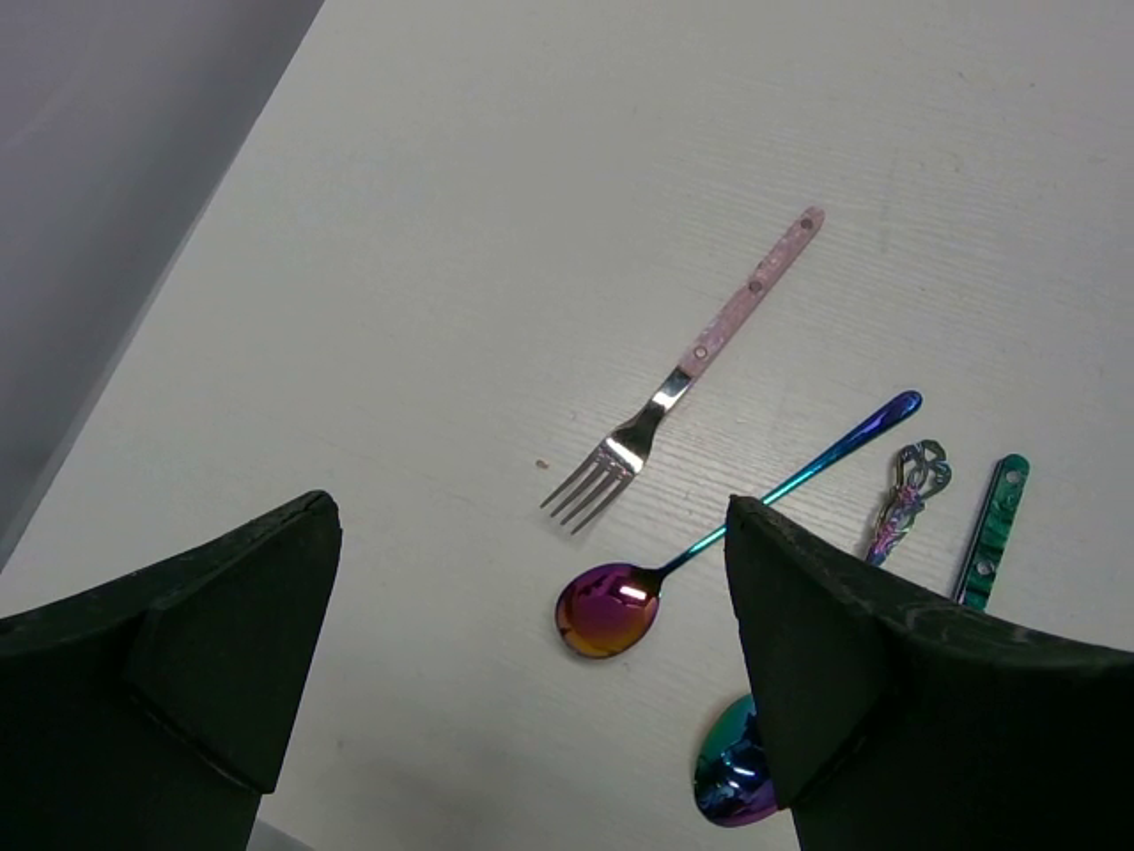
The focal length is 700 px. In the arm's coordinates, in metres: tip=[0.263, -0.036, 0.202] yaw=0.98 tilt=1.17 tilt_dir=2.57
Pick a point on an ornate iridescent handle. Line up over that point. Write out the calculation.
Ornate iridescent handle: pixel (924, 474)
Where the gripper would land: (570, 578)
Offset right in the picture ≈ 0.167 m
Offset up in the picture ≈ 0.047 m
Picture right, in the arm's axes = (cos(yaw), sin(yaw)) = (cos(0.98), sin(0.98)) = (0.557, 0.830)
Picture up, in the arm's axes = (-sin(yaw), cos(yaw)) = (-0.830, 0.557)
Move = offset right × picture right + offset up × picture up = 0.167 × (0.557, 0.830) + 0.047 × (-0.830, 0.557) = (0.054, 0.165) m
Target = tip + move = (0.263, -0.036) + (0.054, 0.165) = (0.317, 0.129) m
Distance to move = √(0.054² + 0.165²) = 0.174 m
Lined up before moving (within 0.02 m)? 0.174 ≥ 0.02, so no
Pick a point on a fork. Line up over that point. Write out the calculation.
Fork: pixel (608, 470)
Where the gripper would land: (570, 578)
Offset right in the picture ≈ 0.018 m
Offset up in the picture ≈ 0.053 m
Picture right, in the arm's axes = (cos(yaw), sin(yaw)) = (cos(0.98), sin(0.98)) = (0.557, 0.830)
Picture up, in the arm's axes = (-sin(yaw), cos(yaw)) = (-0.830, 0.557)
Move = offset right × picture right + offset up × picture up = 0.018 × (0.557, 0.830) + 0.053 × (-0.830, 0.557) = (-0.034, 0.044) m
Target = tip + move = (0.263, -0.036) + (-0.034, 0.044) = (0.229, 0.008) m
Distance to move = √((-0.034)² + 0.044²) = 0.056 m
Lined up before moving (within 0.02 m)? 0.056 ≥ 0.02, so no
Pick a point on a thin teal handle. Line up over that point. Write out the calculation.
Thin teal handle: pixel (904, 406)
Where the gripper would land: (570, 578)
Offset right in the picture ≈ 0.164 m
Offset up in the picture ≈ 0.081 m
Picture right, in the arm's axes = (cos(yaw), sin(yaw)) = (cos(0.98), sin(0.98)) = (0.557, 0.830)
Picture up, in the arm's axes = (-sin(yaw), cos(yaw)) = (-0.830, 0.557)
Move = offset right × picture right + offset up × picture up = 0.164 × (0.557, 0.830) + 0.081 × (-0.830, 0.557) = (0.024, 0.181) m
Target = tip + move = (0.263, -0.036) + (0.024, 0.181) = (0.287, 0.145) m
Distance to move = √(0.024² + 0.181²) = 0.183 m
Lined up before moving (within 0.02 m)? 0.183 ≥ 0.02, so no
